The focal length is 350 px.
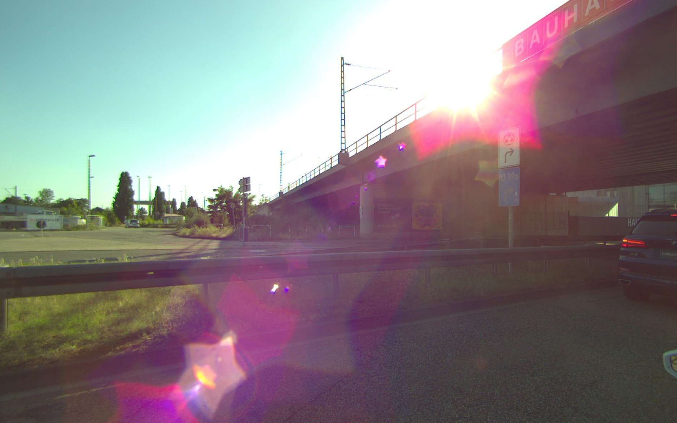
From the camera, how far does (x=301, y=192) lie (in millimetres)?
62215

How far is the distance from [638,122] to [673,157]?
1149cm

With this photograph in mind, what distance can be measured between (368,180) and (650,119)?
65.8ft

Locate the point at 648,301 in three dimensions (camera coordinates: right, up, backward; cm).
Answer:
(572, -159, -644)

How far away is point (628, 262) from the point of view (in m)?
6.27

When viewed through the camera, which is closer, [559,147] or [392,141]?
[559,147]

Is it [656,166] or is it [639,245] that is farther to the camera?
[656,166]

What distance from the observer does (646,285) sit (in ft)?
19.9

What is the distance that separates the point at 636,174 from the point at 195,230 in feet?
121

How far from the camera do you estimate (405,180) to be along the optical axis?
3282 cm

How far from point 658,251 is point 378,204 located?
25.1 metres

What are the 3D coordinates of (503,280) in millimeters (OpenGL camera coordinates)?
(3331, -1343, -7037)

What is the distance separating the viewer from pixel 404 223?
105 ft

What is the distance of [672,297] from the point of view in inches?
270

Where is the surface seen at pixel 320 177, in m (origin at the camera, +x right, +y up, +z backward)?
(-2.14, 3.85, -41.42)

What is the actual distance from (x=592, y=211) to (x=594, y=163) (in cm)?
2846

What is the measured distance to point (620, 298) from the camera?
21.9ft

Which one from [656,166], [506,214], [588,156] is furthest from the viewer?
[506,214]

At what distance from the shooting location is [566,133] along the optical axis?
1494cm

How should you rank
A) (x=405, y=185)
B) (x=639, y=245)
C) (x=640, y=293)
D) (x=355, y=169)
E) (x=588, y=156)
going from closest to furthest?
(x=639, y=245) < (x=640, y=293) < (x=588, y=156) < (x=405, y=185) < (x=355, y=169)

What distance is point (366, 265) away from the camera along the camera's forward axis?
219 inches

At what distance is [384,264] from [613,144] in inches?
679

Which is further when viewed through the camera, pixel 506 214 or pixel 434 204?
pixel 506 214
